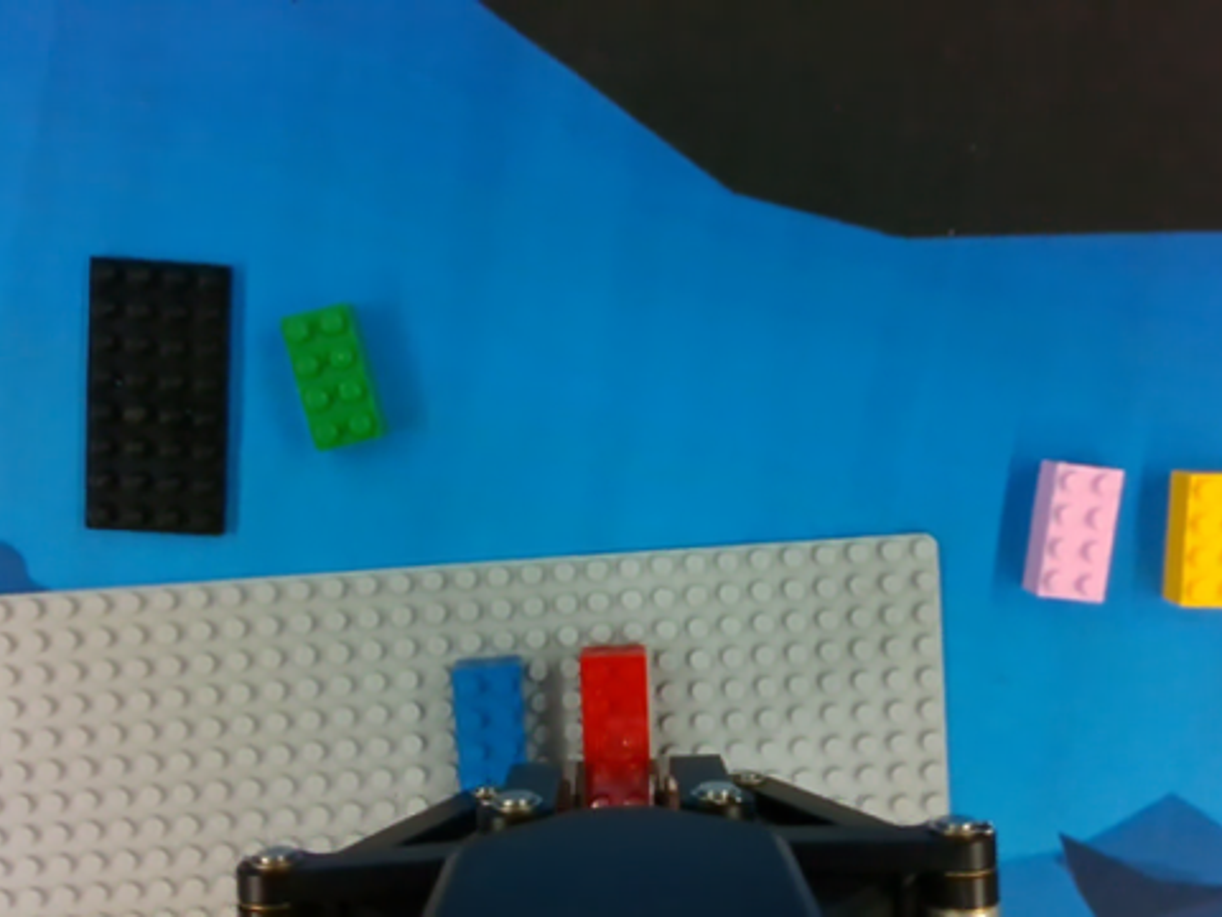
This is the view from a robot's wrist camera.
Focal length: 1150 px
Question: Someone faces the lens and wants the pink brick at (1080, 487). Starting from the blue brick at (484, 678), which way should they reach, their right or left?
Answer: Left.

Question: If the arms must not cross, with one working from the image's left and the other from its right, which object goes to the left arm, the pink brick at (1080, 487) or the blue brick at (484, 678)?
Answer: The blue brick.

